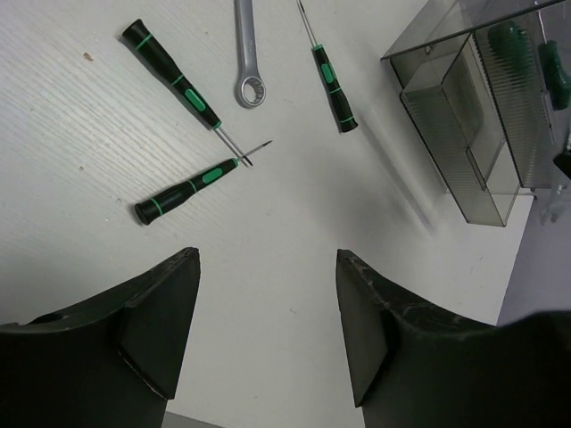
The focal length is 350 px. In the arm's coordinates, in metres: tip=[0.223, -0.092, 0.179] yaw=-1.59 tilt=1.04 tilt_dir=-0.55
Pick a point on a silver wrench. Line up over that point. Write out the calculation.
Silver wrench: at (251, 78)
Where the gripper would land: (136, 230)
Offset right in the picture ≈ 0.099 m
Offset up in the picture ≈ 0.136 m
Picture right, in the arm's axes = (cos(yaw), sin(yaw)) = (cos(-1.59), sin(-1.59)) = (-0.019, -1.000)
Picture up, in the arm's axes = (-sin(yaw), cos(yaw)) = (1.000, -0.019)
Move = offset right × picture right + offset up × picture up = 0.099 × (-0.019, -1.000) + 0.136 × (1.000, -0.019) = (0.134, -0.102) m
Goal = tip + move = (0.223, -0.092) + (0.134, -0.102) = (0.357, -0.194) m
Length of the move = √(0.134² + (-0.102)²) = 0.168 m
Lined up already (within 0.02 m)? 0.168 ≥ 0.02, so no
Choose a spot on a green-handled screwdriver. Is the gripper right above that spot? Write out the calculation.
Green-handled screwdriver: at (155, 207)
Where the gripper would land: (136, 230)
Offset right in the picture ≈ 0.010 m
Offset up in the picture ≈ 0.018 m
Picture right, in the arm's axes = (cos(yaw), sin(yaw)) = (cos(-1.59), sin(-1.59)) = (-0.019, -1.000)
Picture up, in the arm's axes = (-sin(yaw), cos(yaw)) = (1.000, -0.019)
Move = offset right × picture right + offset up × picture up = 0.010 × (-0.019, -1.000) + 0.018 × (1.000, -0.019) = (0.018, -0.010) m
Goal = tip + move = (0.223, -0.092) + (0.018, -0.010) = (0.241, -0.102) m
Length of the move = √(0.018² + (-0.010)²) = 0.021 m
Lined up (within 0.02 m)? 0.021 ≥ 0.02, so no
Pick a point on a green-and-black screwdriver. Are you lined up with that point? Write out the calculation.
Green-and-black screwdriver: at (139, 37)
Where the gripper would land: (136, 230)
Offset right in the picture ≈ -0.002 m
Offset up in the picture ≈ 0.144 m
Picture right, in the arm's axes = (cos(yaw), sin(yaw)) = (cos(-1.59), sin(-1.59)) = (-0.019, -1.000)
Picture up, in the arm's axes = (-sin(yaw), cos(yaw)) = (1.000, -0.019)
Move = offset right × picture right + offset up × picture up = -0.002 × (-0.019, -1.000) + 0.144 × (1.000, -0.019) = (0.144, -0.001) m
Goal = tip + move = (0.223, -0.092) + (0.144, -0.001) = (0.367, -0.093) m
Length of the move = √(0.144² + (-0.001)²) = 0.144 m
Lined up (within 0.02 m)? 0.144 ≥ 0.02, so no
